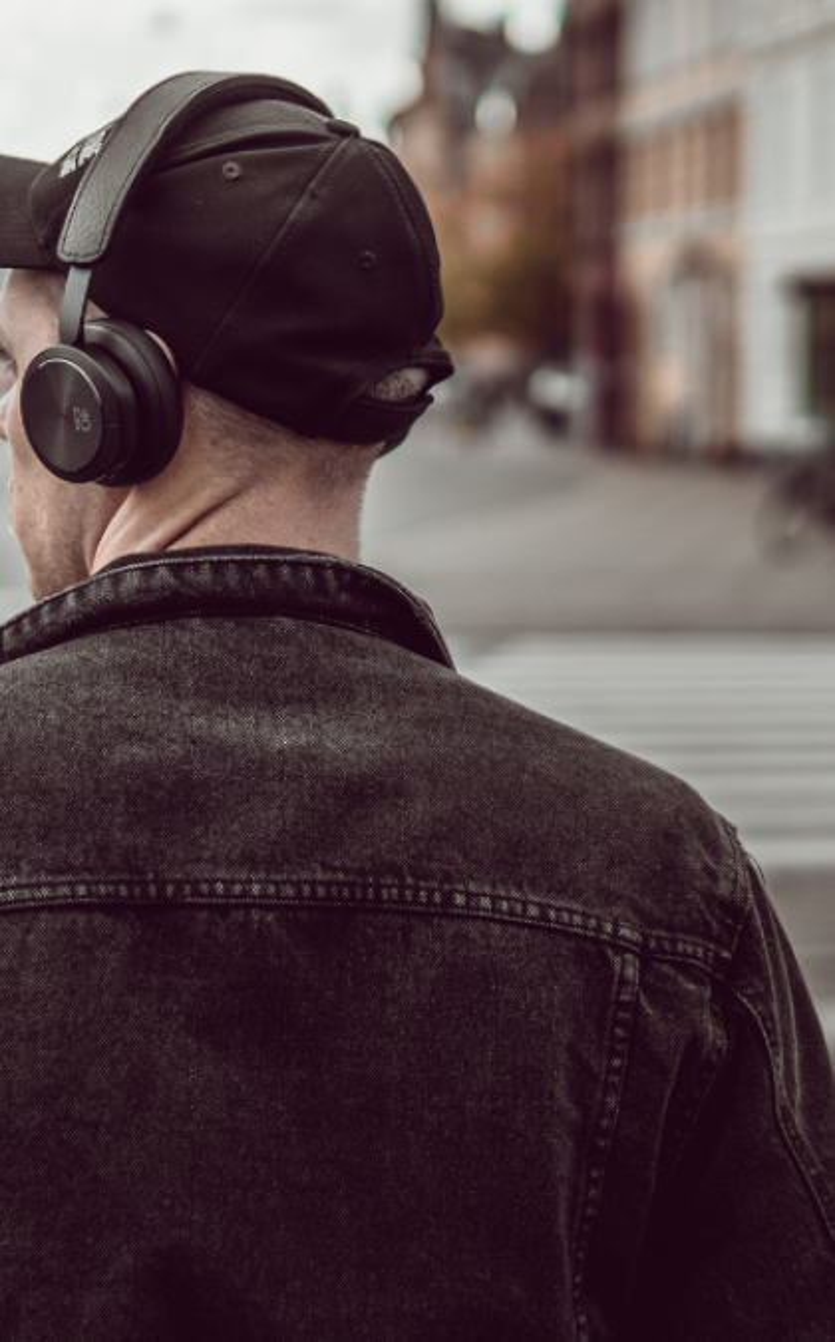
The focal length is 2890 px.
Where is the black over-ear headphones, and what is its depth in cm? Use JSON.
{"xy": [120, 360], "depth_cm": 132.0}
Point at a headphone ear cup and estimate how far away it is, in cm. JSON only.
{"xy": [146, 396], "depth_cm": 129.9}
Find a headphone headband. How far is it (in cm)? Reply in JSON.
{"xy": [150, 146], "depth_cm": 126.8}
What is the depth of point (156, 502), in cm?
133.5
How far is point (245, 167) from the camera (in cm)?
128.5
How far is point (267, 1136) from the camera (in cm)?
120.4
